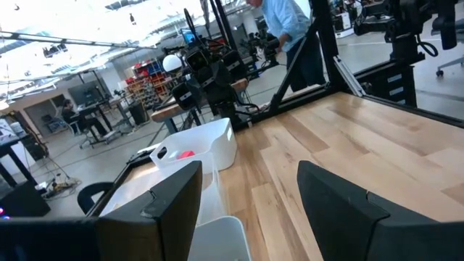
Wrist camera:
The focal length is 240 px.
1. If you want to line up with the pale grey plastic bin located at 220,243, is it a left or a right move?
Pretty sure it's left.
2. what depth is the pale grey plastic bin located at 220,243 at
About 27.0 cm.
3. up or down, tool frame, gripper line to the pale grey plastic bin located at 220,243, how far
15.7 cm down in the tool frame.
